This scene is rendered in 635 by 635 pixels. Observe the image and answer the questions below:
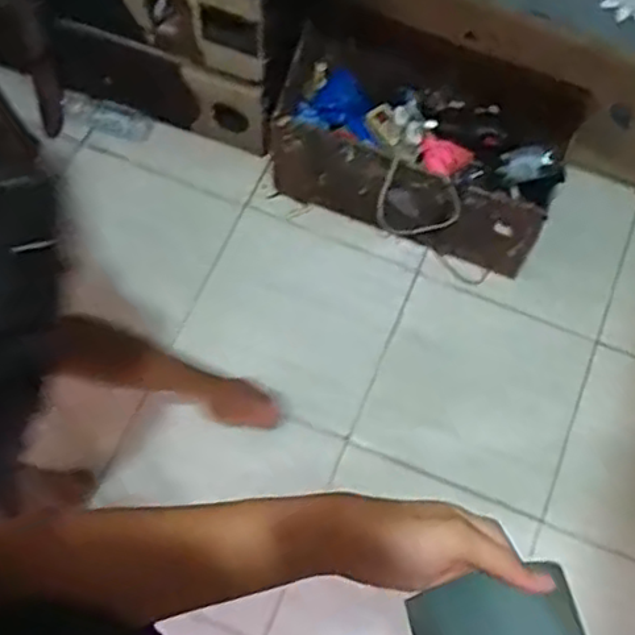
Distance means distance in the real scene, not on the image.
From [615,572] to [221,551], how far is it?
1.11m

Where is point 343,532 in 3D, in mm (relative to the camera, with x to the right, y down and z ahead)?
(15, 123, 456)

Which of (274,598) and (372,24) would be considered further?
(372,24)

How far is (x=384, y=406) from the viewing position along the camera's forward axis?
1631mm

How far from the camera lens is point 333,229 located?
5.827ft

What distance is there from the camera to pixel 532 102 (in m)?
1.71

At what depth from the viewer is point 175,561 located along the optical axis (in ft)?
1.56

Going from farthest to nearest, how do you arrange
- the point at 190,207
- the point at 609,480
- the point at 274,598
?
the point at 190,207, the point at 609,480, the point at 274,598

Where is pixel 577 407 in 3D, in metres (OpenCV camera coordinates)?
(0.531, 0.184, 1.625)

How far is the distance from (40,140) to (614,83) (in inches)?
51.19

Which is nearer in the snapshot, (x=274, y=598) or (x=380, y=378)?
(x=274, y=598)

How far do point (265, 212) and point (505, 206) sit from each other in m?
0.53

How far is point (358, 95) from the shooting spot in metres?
1.78

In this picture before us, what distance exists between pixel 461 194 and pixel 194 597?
122.8 centimetres

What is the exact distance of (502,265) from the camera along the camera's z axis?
168.0 cm

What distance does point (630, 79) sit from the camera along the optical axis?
4.990 ft

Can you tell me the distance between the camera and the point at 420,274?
1.73 meters

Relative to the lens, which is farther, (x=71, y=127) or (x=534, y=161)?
(x=71, y=127)

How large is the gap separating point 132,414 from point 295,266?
46.8cm

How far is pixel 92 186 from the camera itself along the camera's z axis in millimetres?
1899

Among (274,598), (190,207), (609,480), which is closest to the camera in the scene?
(274,598)

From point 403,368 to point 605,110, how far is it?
0.65 m

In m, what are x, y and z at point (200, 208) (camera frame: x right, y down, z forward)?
(-0.262, -0.244, 1.817)
